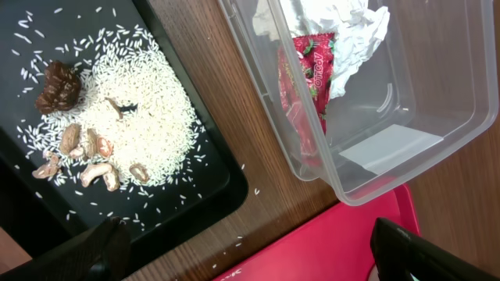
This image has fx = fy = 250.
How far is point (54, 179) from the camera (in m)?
0.232
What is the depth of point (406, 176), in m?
0.223
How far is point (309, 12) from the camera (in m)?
0.246
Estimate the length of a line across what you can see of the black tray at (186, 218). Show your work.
Actual size ≈ 17.5 cm
Edge pixels: (11, 167), (185, 72)
Size in the image = √((185 - 11)² + (167 - 72)²) = 198 px
